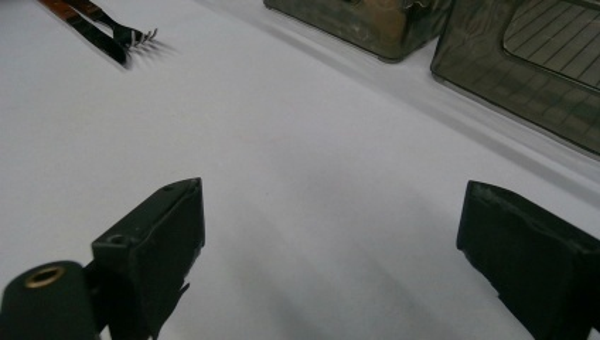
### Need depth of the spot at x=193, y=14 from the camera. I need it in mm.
281 mm.

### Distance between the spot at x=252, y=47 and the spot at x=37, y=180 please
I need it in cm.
Close to 16.3 cm.

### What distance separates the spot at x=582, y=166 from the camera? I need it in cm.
About 15.1 cm from the camera.

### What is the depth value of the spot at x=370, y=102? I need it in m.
Estimated at 0.190 m.

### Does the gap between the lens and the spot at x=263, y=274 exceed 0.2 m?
No.

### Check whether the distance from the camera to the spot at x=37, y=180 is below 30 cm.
Yes.

